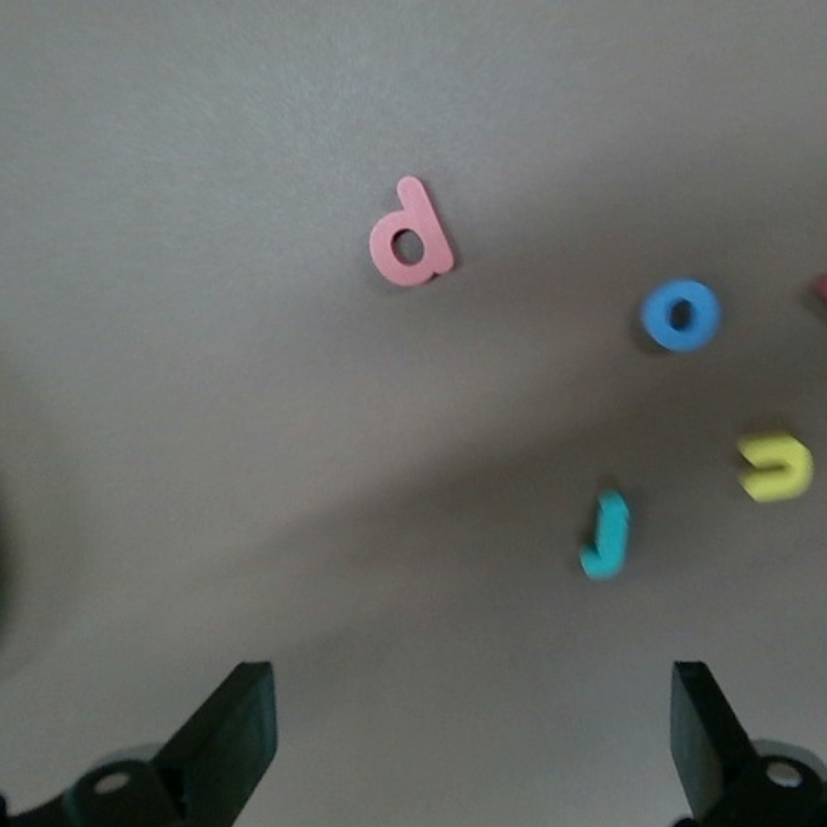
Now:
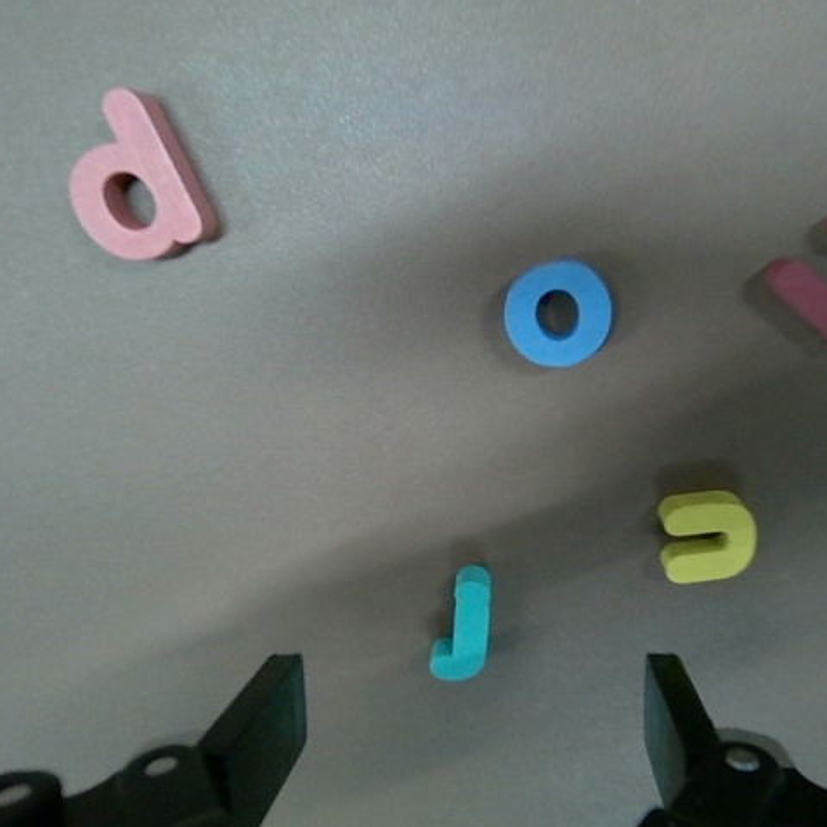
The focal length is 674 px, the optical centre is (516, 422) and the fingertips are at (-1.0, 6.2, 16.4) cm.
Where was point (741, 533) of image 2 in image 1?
[802, 465]
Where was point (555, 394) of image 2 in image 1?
[680, 370]
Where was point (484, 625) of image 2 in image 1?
[621, 531]
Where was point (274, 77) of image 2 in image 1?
[494, 164]
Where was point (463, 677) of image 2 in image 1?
[605, 570]
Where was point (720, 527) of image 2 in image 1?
[788, 462]
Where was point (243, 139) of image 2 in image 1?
[475, 204]
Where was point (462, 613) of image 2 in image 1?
[606, 523]
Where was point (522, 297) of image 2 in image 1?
[658, 305]
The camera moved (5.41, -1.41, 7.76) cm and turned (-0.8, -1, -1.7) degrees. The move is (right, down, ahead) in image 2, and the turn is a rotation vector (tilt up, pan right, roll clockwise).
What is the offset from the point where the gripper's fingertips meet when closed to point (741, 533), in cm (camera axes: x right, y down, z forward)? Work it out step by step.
In image 1: (802, 465)
Lens distortion: small
Corrected for the turn = (802, 465) rotated by (0.8, 1, 1.7) degrees = (814, 465)
Disparity in x = 814 - 741 = 73 px
Pixels from centre = 814 - 516 = 298 px
Depth = (focal length * move right - pixels from centre * move ahead) / disparity = (674 * 5.41 - 298 * 7.76) / 73 = (3646.34 - 2312.48) / 73 = 1333.86 / 73 = 18.3 cm
Right of the camera = (x - centre x) * depth / focal length = (741 - 516) * 18.3 / 674 = 6.1 cm
Down from the camera = (y - centre y) * depth / focal length = (533 - 422) * 18.3 / 674 = 3.0 cm
Offset = (right, down, depth) - fingertips = (6.1, 3.0, 18.3) - (-1.0, 6.2, 16.4) = (7.1, -3.2, 1.9) cm
Between the fingers? no
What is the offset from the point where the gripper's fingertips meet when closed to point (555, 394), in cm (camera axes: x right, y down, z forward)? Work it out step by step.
In image 1: (680, 370)
Lens distortion: small
Corrected for the turn = (680, 370) rotated by (0.8, 1, 1.7) degrees = (694, 365)
Disparity in x = 694 - 555 = 139 px
Pixels from centre = 694 - 516 = 178 px
Depth = (focal length * move right - pixels from centre * move ahead) / disparity = (674 * 5.41 - 178 * 7.76) / 139 = (3646.34 - 1381.28) / 139 = 2265.06 / 139 = 16.3 cm
Right of the camera = (x - centre x) * depth / focal length = (555 - 516) * 16.3 / 674 = 0.9 cm
Down from the camera = (y - centre y) * depth / focal length = (394 - 422) * 16.3 / 674 = -0.7 cm
Offset = (right, down, depth) - fingertips = (0.9, -0.7, 16.3) - (-1.0, 6.2, 16.4) = (1.9, -6.9, -0.1) cm
Between the fingers? no
